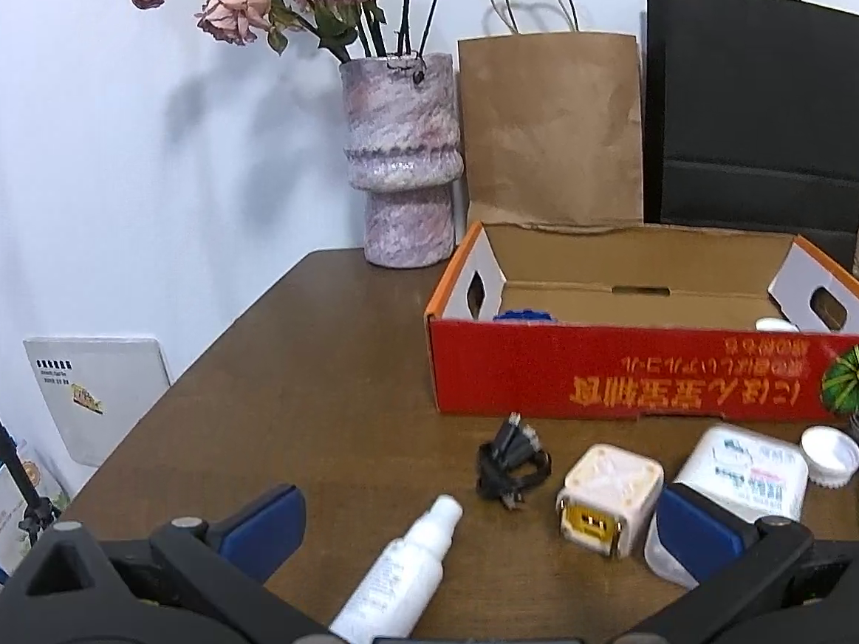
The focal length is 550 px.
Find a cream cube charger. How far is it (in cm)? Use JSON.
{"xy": [608, 499], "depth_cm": 24.3}
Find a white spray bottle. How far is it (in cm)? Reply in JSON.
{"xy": [397, 577], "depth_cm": 21.5}
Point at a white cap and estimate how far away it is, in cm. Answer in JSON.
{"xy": [831, 456], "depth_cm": 27.9}
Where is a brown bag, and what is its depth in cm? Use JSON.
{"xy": [552, 126], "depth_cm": 57.9}
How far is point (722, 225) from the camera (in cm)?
55.9
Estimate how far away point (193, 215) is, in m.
0.743
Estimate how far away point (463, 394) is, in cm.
35.6
